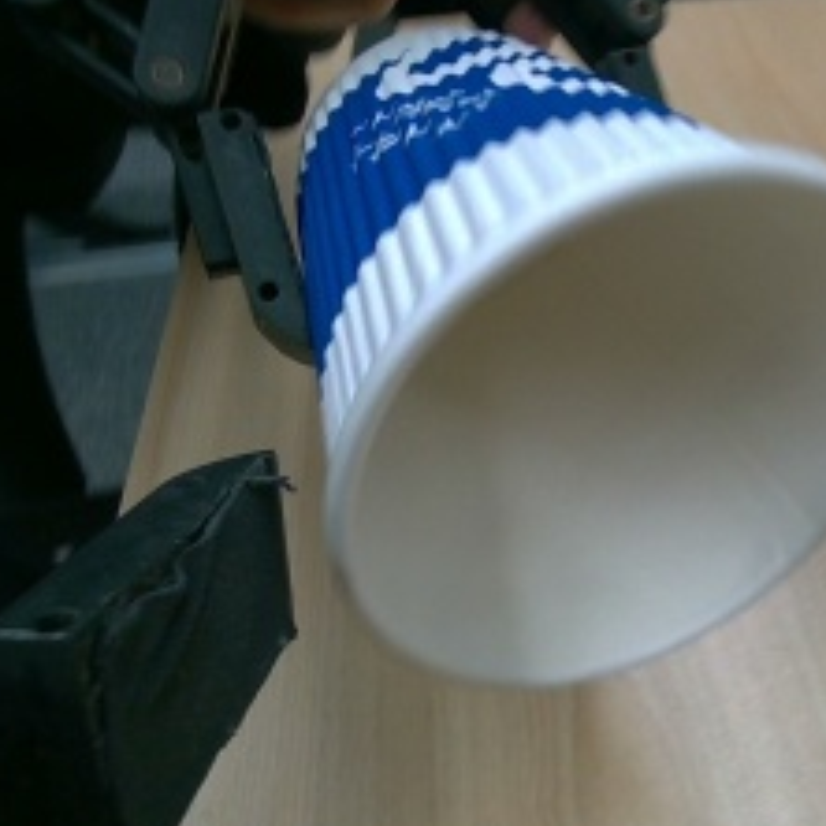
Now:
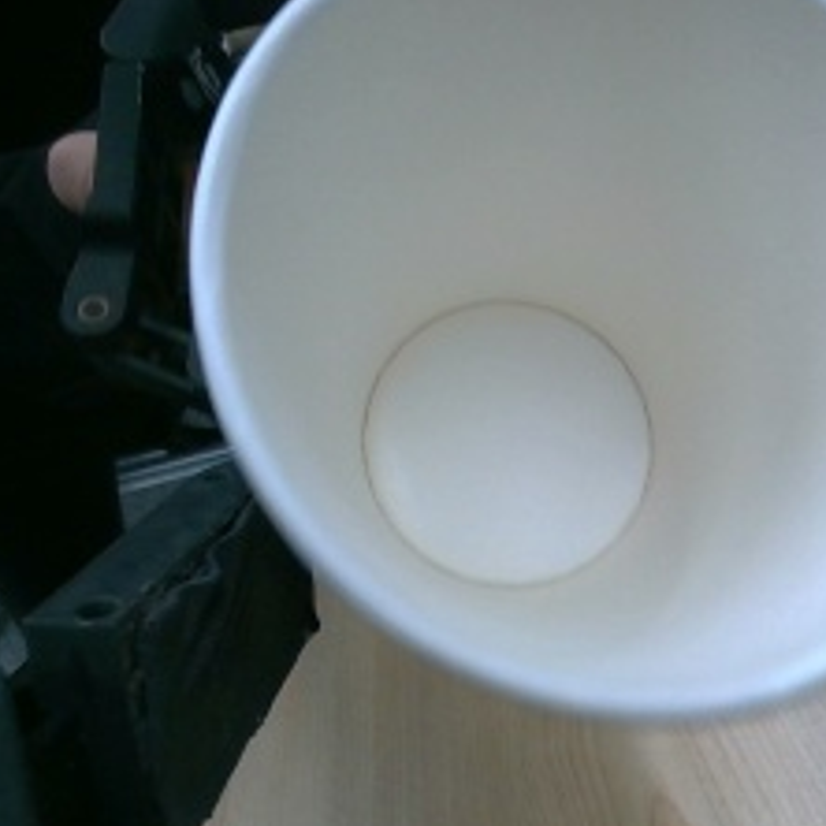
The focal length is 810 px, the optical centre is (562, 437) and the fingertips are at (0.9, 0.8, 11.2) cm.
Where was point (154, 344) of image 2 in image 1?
[93, 26]
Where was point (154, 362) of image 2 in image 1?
[92, 49]
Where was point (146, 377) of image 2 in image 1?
[84, 65]
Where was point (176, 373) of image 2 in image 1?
[119, 71]
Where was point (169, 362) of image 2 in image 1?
[110, 54]
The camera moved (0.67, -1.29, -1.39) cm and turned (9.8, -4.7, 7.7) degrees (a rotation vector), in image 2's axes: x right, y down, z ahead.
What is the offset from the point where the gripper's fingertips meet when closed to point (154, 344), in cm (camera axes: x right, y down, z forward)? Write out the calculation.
In image 1: (93, 26)
Lens distortion: small
Corrected for the turn = (93, 26) rotated by (-9.8, 4.7, -7.7) degrees = (166, 255)
Disparity in y = 255 − 344 = -89 px
Pixels from centre = 255 − 437 = -182 px
Depth = (focal length × move down − pixels from centre × move ahead) ÷ disparity = (810 × (-1.29) − (-182) × (-1.39)) ÷ (-89) = (-1044.9 − 252.98) ÷ (-89) = -1297.88 ÷ (-89) = 14.6 cm
Right of the camera = (x − centre x) × depth ÷ focal length = (154 − 562) × 14.6 ÷ 810 = -7.4 cm
Down from the camera = (y − centre y) × depth ÷ focal length = (344 − 437) × 14.6 ÷ 810 = -1.7 cm
From the fingertips = (right, down, depth) − fingertips = (-7.4, -1.7, 14.6) − (0.9, 0.8, 11.2) = (-8.3, -2.5, 3.4) cm
Between the fingers? no
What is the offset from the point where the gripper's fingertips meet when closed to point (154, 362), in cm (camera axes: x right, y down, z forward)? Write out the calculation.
In image 1: (92, 49)
Lens distortion: small
Corrected for the turn = (92, 49) rotated by (-9.8, 4.7, -7.7) degrees = (166, 274)
Disparity in y = 274 − 362 = -88 px
Pixels from centre = 274 − 437 = -163 px
Depth = (focal length × move down − pixels from centre × move ahead) ÷ disparity = (810 × (-1.29) − (-163) × (-1.39)) ÷ (-88) = (-1044.9 − 226.57) ÷ (-88) = -1271.47 ÷ (-88) = 14.4 cm
Right of the camera = (x − centre x) × depth ÷ focal length = (154 − 562) × 14.4 ÷ 810 = -7.3 cm
Down from the camera = (y − centre y) × depth ÷ focal length = (362 − 437) × 14.4 ÷ 810 = -1.3 cm
From the fingertips = (right, down, depth) − fingertips = (-7.3, -1.3, 14.4) − (0.9, 0.8, 11.2) = (-8.2, -2.1, 3.2) cm
Between the fingers? no
